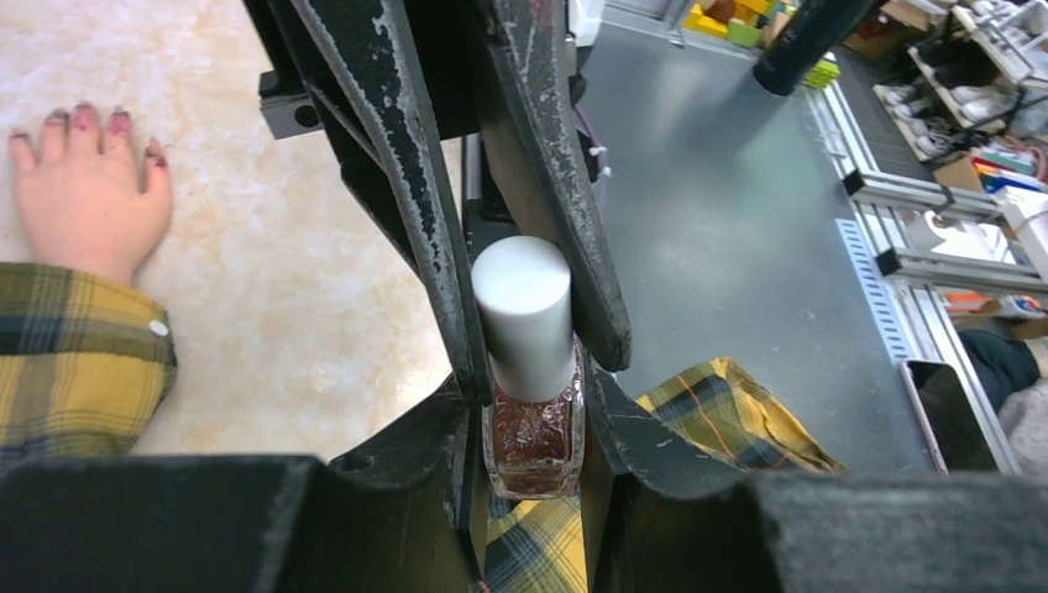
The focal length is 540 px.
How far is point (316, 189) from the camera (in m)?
0.464
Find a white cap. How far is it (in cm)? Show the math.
Position in the image: (522, 272)
Edge pixels: (484, 329), (569, 309)
Apparent size = √((569 - 484)² + (329 - 309)²) = 87 px
Actual size ≈ 1.4 cm
Depth = focal length · actual size / apparent size = 540 · 1.4 / 87 = 8.7 cm
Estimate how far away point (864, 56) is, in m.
2.832
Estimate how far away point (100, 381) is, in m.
0.298
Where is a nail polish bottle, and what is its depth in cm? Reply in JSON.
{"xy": [533, 416], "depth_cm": 10.6}
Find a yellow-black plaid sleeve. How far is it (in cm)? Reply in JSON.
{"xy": [89, 365], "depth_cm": 29.8}
